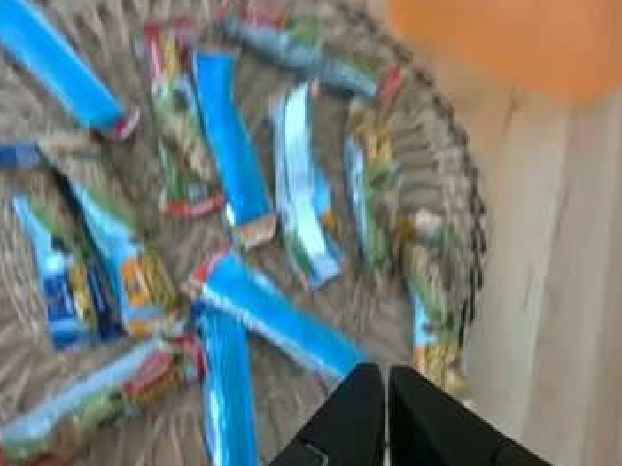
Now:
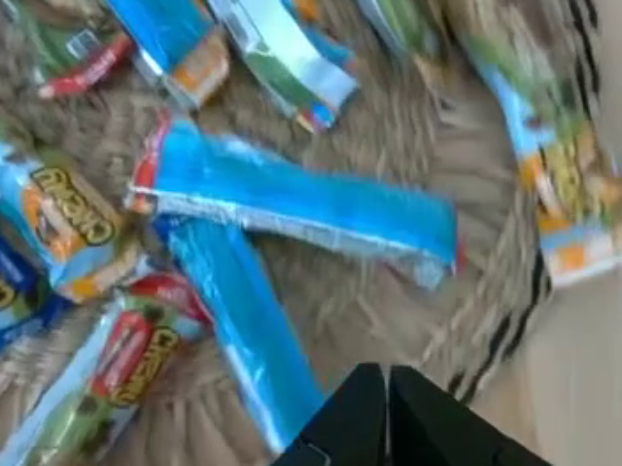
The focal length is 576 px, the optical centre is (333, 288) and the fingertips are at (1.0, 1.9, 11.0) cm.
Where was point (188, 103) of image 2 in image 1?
[239, 244]
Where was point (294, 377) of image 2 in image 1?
[243, 426]
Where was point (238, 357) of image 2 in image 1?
[215, 401]
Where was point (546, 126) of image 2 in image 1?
[433, 333]
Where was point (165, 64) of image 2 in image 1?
[238, 220]
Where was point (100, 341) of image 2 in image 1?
[135, 361]
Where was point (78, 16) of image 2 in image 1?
[202, 178]
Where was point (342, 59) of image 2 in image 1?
[337, 254]
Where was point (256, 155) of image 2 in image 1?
[270, 288]
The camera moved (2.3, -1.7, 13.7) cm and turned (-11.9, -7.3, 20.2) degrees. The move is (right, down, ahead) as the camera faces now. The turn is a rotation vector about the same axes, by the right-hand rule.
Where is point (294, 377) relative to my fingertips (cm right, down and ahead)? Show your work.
Match in image 1: (243, 426)
Lens distortion: small
Corrected for the turn = (243, 426) rotated by (11.9, 7.3, -20.2) degrees = (348, 314)
Shift in y = 314 − 377 = -63 px
Pixels from centre = 314 − 288 = 26 px
Depth = (focal length × move down − pixels from centre × move ahead) / shift = (576 × (-1.7) − 26 × 13.7) / (-63) = (-979.2 − 356.2) / (-63) = -1335.4 / (-63) = 21.2 cm
Right of the camera = (x − centre x) × depth / focal length = (294 − 333) × 21.2 / 576 = -1.4 cm
Down from the camera = (y − centre y) × depth / focal length = (377 − 288) × 21.2 / 576 = 3.3 cm
From the fingertips = (right, down, depth) − fingertips = (-1.4, 3.3, 21.2) − (1.0, 1.9, 11.0) = (-2.4, 1.4, 10.2) cm
Between the fingers? no
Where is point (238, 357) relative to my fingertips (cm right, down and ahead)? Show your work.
Match in image 1: (215, 401)
Lens distortion: small
Corrected for the turn = (215, 401) rotated by (11.9, 7.3, -20.2) degrees = (314, 301)
Shift in x = 314 − 238 = 76 px
Pixels from centre = 314 − 333 = -19 px
Depth = (focal length × move right − pixels from centre × move ahead) / shift = (576 × 2.3 − (-19) × 13.7) / 76 = (1324.8 − (-260.3)) / 76 = 1585.1 / 76 = 20.9 cm
Right of the camera = (x − centre x) × depth / focal length = (238 − 333) × 20.9 / 576 = -3.4 cm
Down from the camera = (y − centre y) × depth / focal length = (357 − 288) × 20.9 / 576 = 2.5 cm
From the fingertips = (right, down, depth) − fingertips = (-3.4, 2.5, 20.9) − (1.0, 1.9, 11.0) = (-4.4, 0.6, 9.9) cm
Between the fingers? no
